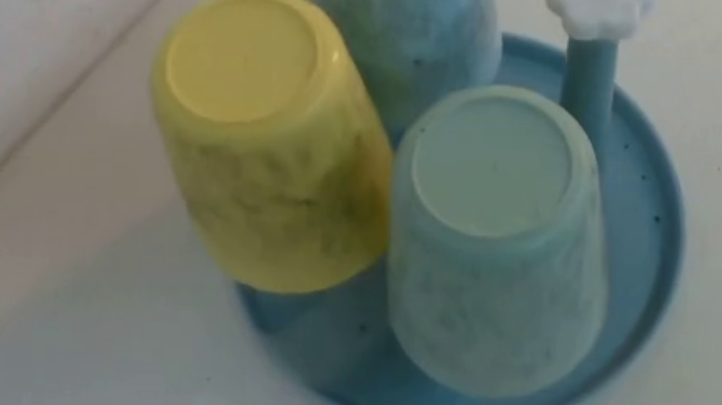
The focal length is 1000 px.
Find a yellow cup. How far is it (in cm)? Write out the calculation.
Position in the image: (279, 149)
Edges: (177, 182), (371, 102)
Apparent size = sqrt((371 - 177)^2 + (182 - 102)^2) = 210 px
Physical size ≈ 6.5 cm
Distance = focal length * physical size / apparent size = 1000 * 6.5 / 210 = 31.0 cm
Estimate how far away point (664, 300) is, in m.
0.411
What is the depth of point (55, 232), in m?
0.436
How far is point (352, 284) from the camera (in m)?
0.417
